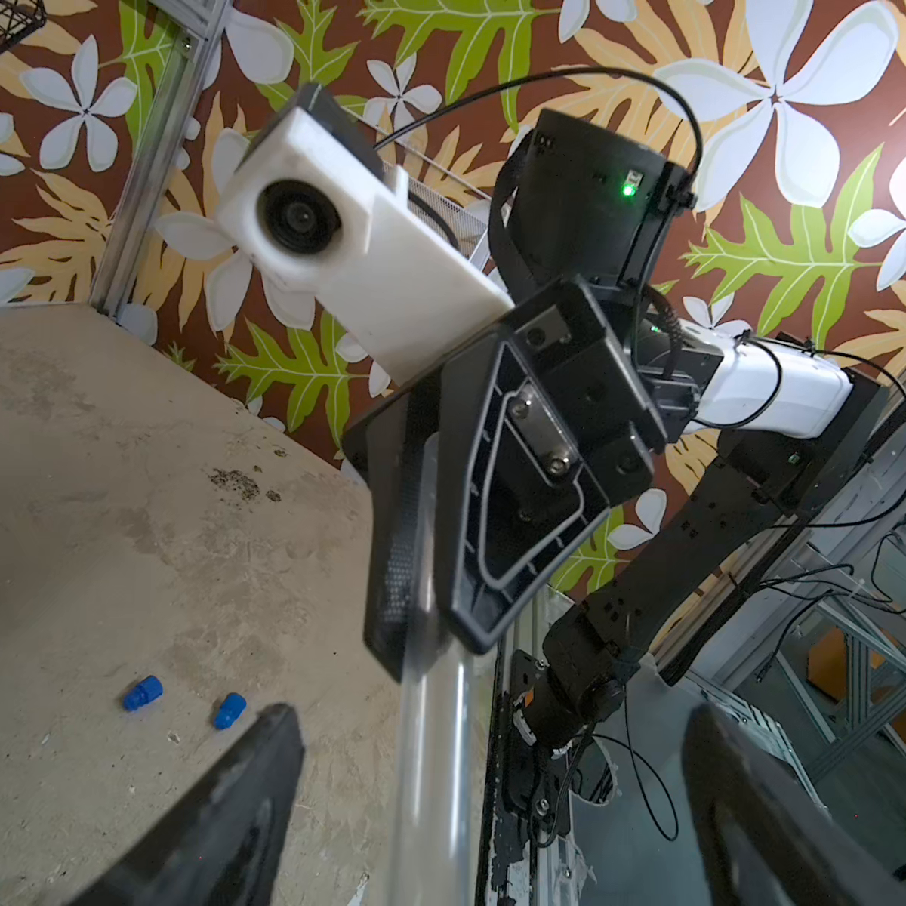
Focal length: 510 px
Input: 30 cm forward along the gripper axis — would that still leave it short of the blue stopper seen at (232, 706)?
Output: no
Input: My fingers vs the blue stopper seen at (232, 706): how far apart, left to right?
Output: left by 19.6 cm
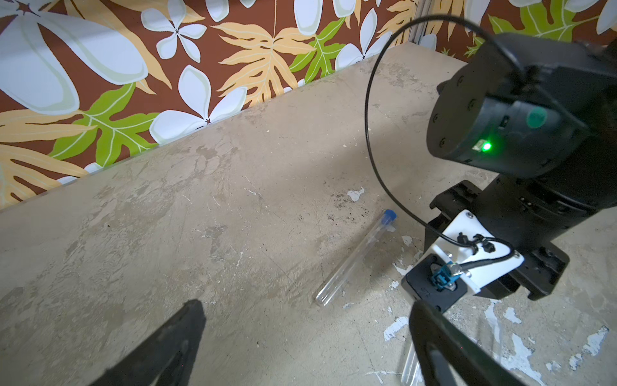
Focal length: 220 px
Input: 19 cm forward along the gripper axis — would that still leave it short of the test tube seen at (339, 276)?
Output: no
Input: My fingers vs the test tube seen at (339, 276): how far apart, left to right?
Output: right by 4.1 cm
